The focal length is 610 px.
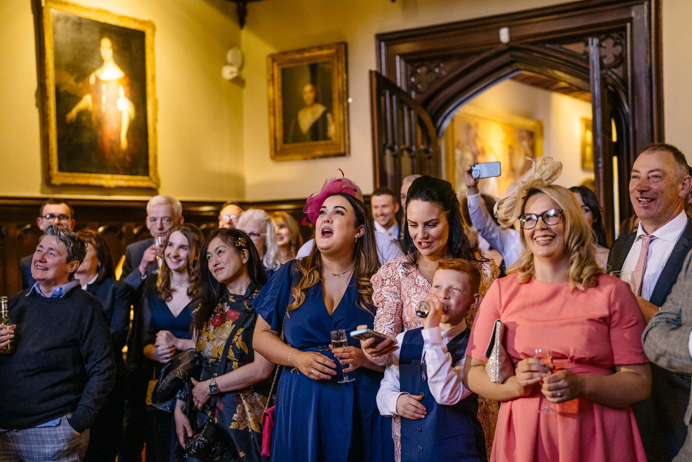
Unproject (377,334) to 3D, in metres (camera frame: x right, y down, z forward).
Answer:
(0.11, 0.35, 2.04)

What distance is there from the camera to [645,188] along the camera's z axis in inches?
102

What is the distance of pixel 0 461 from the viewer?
121 inches

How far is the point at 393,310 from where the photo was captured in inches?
89.7

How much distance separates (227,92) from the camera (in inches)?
305

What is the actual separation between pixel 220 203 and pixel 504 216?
5910 millimetres

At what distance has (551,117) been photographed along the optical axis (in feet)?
39.4

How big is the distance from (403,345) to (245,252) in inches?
54.4

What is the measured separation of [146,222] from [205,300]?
2.18 m

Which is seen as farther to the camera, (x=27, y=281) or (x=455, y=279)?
(x=27, y=281)

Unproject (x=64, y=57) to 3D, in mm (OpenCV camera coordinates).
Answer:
(-2718, -1673, 5855)

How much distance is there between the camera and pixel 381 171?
586 cm

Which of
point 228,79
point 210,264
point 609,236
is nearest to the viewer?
point 210,264

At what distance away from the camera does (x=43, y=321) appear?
121 inches

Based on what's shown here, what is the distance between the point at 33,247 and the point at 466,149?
6.66 meters

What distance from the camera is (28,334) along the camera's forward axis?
304cm

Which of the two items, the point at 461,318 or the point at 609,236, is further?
the point at 609,236

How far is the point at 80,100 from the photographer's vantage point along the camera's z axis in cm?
602

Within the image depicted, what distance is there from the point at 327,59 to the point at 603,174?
144 inches

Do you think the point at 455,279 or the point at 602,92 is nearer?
the point at 455,279

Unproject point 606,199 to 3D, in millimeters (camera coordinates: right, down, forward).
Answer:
(2153, -264, 5012)

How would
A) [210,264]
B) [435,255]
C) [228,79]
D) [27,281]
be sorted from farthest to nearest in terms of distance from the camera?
[228,79] > [27,281] > [210,264] > [435,255]

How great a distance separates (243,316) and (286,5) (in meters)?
5.50
